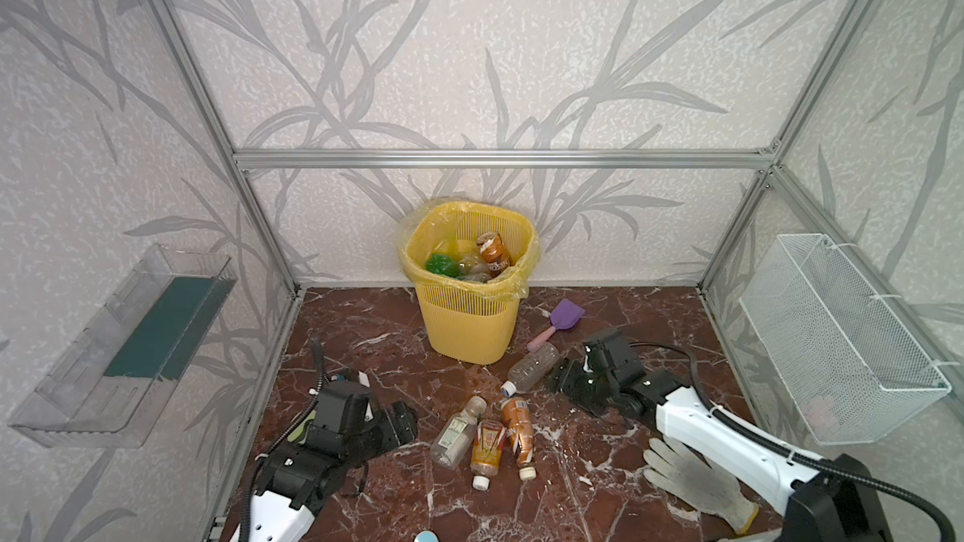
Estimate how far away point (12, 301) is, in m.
0.534
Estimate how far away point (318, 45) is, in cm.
81.7
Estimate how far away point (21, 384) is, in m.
0.547
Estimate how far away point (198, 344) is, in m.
0.704
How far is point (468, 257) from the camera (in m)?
1.028
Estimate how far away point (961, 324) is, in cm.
62.1
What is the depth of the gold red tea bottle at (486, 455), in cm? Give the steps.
Edges: (480, 492), (492, 418)
Actual size ≈ 14.5 cm
Size in pixels = √((492 − 480)² + (492 − 418)²) = 75 px
Focal length ≈ 430 px
Depth = focal length × actual size / size in pixels = 430 × 14.5 / 75 = 83.1 cm
